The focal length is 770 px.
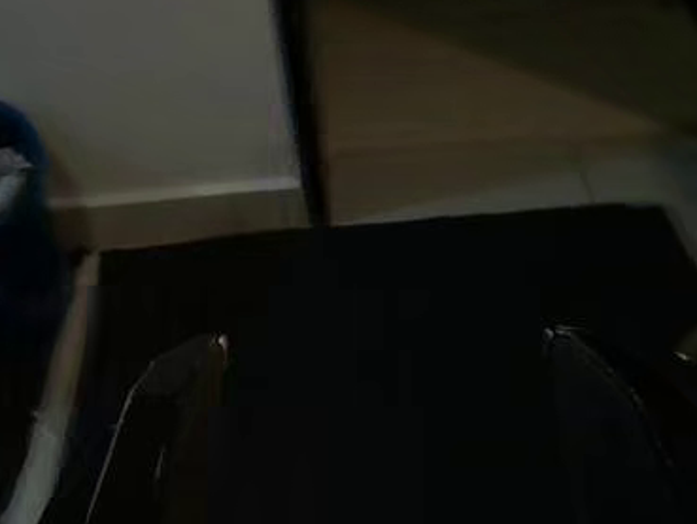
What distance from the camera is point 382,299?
3.303ft

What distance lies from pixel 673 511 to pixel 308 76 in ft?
3.020

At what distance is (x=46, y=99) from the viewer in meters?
0.961

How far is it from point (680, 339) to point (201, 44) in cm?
67.9

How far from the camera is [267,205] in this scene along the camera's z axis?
3.558ft

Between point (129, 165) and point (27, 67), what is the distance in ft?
0.600

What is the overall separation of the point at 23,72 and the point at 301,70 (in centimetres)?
34.6

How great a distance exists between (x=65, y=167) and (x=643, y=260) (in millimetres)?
789

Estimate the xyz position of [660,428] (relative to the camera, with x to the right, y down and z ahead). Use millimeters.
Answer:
(31, 17, 78)

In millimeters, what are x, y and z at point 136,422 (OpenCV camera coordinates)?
(-28, 21, 99)

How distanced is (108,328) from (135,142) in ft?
0.824

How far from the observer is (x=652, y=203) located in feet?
3.560

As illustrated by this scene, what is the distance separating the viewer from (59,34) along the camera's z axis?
901 mm

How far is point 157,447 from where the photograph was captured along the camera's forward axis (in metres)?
0.080

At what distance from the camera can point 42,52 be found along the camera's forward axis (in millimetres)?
916

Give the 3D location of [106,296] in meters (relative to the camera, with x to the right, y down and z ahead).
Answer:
(-0.339, 0.047, 1.057)

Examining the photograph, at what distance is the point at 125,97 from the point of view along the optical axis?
3.166 feet

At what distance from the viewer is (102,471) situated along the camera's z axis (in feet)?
0.246
